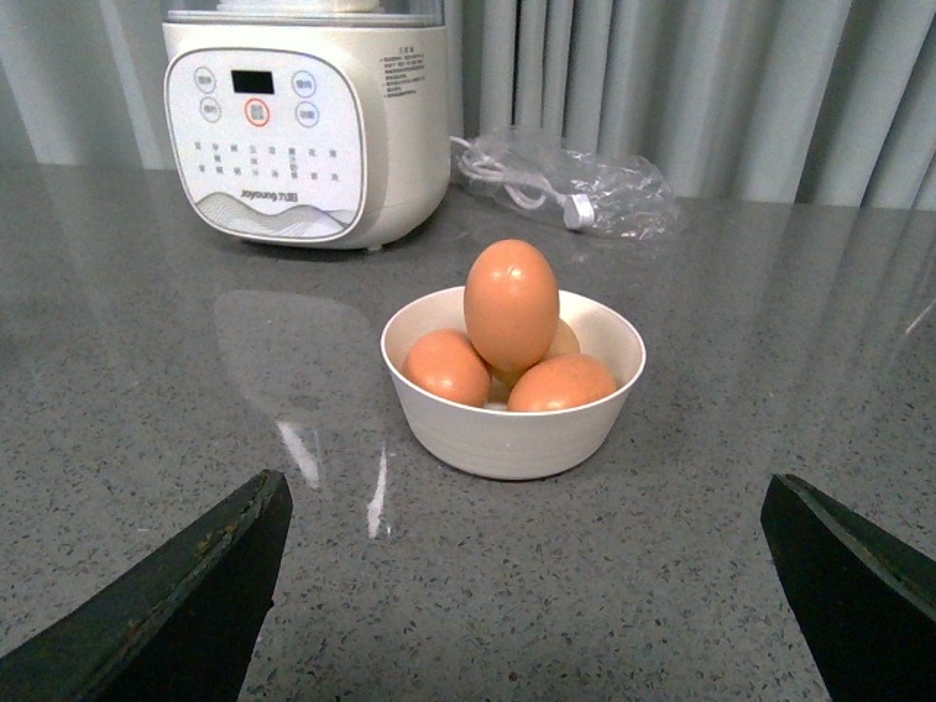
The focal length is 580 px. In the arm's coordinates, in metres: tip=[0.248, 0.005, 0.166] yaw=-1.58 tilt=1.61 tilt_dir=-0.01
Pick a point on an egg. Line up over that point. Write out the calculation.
Egg: pixel (443, 364)
Spot straight below the gripper: below the picture
Gap right in the picture: about -0.021 m
Gap up in the picture: about 0.152 m
Picture right, in the arm's axes = (cos(yaw), sin(yaw)) = (cos(-1.58), sin(-1.58)) = (-0.009, -1.000)
Picture up, in the arm's axes = (-sin(yaw), cos(yaw)) = (1.000, -0.009)
Move = gap right * picture right + gap up * picture up = -0.021 * (-0.009, -1.000) + 0.152 * (1.000, -0.009) = (0.152, 0.020) m
New position = tip + move = (0.248, 0.005) + (0.152, 0.020) = (0.400, 0.025) m
Distance to move = sqrt(0.152^2 + 0.020^2) = 0.153 m
Lined up already (within 0.02 m)? 0.153 >= 0.02, so no
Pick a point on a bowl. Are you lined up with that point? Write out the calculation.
Bowl: pixel (489, 442)
Spot straight below the gripper: below the picture
Gap right in the picture: about -0.002 m
Gap up in the picture: about 0.110 m
Picture right, in the arm's axes = (cos(yaw), sin(yaw)) = (cos(-1.58), sin(-1.58)) = (-0.009, -1.000)
Picture up, in the arm's axes = (-sin(yaw), cos(yaw)) = (1.000, -0.009)
Move = gap right * picture right + gap up * picture up = -0.002 * (-0.009, -1.000) + 0.110 * (1.000, -0.009) = (0.110, 0.001) m
New position = tip + move = (0.248, 0.005) + (0.110, 0.001) = (0.358, 0.006) m
Distance to move = sqrt(0.110^2 + 0.001^2) = 0.110 m
Lined up (within 0.02 m)? 0.110 >= 0.02, so no
